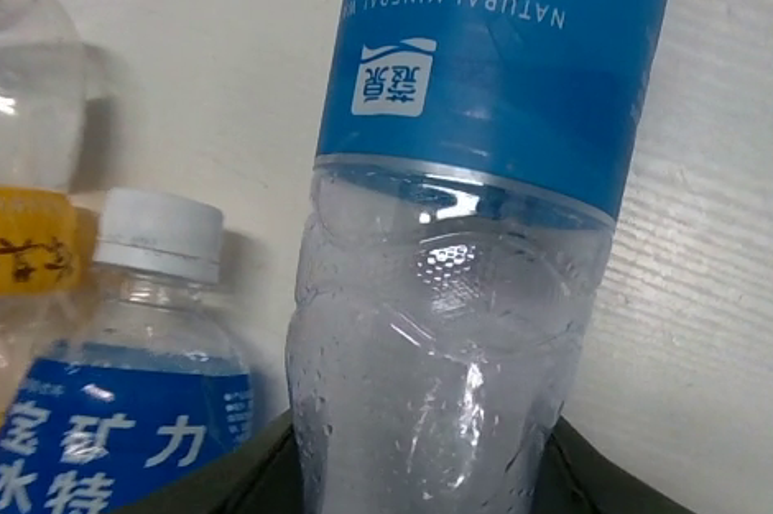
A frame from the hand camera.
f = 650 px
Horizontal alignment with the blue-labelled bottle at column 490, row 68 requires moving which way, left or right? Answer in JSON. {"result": "right"}
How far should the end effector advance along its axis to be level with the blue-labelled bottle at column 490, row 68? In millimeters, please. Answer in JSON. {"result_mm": 15}
